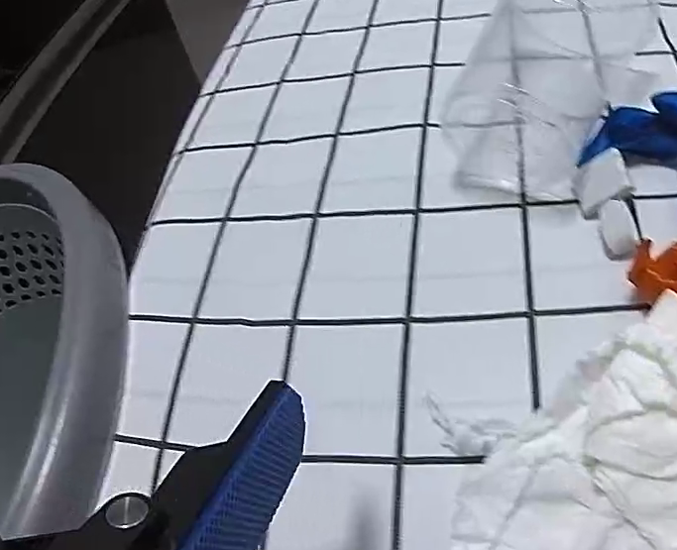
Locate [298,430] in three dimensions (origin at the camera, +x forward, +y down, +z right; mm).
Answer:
(120, 31, -9)

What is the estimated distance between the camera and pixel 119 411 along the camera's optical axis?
0.198 m

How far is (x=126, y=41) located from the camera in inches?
28.38

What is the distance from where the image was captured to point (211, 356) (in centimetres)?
20.5

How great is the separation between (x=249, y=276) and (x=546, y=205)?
0.364ft

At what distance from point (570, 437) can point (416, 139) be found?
14.3 cm

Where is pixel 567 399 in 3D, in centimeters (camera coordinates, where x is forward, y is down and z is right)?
(14.8, 3.4, 5.8)

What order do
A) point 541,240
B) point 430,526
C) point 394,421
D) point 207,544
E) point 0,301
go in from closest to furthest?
point 207,544, point 430,526, point 394,421, point 541,240, point 0,301

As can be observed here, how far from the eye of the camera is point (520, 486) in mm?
147

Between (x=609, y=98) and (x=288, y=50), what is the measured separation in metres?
0.174

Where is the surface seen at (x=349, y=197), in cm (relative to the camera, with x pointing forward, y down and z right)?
(23.4, -3.0, 0.4)

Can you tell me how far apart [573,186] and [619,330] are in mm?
60

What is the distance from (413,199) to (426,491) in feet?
0.360

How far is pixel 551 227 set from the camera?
199 millimetres

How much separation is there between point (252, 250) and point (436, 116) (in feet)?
0.317

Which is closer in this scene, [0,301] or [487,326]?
[487,326]

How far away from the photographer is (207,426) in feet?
0.618

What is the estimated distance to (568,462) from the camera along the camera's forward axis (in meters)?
0.145

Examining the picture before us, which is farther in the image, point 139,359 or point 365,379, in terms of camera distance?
point 139,359

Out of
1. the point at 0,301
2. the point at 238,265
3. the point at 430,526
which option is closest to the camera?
the point at 430,526

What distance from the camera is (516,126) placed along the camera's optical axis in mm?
235

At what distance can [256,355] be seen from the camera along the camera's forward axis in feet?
0.659
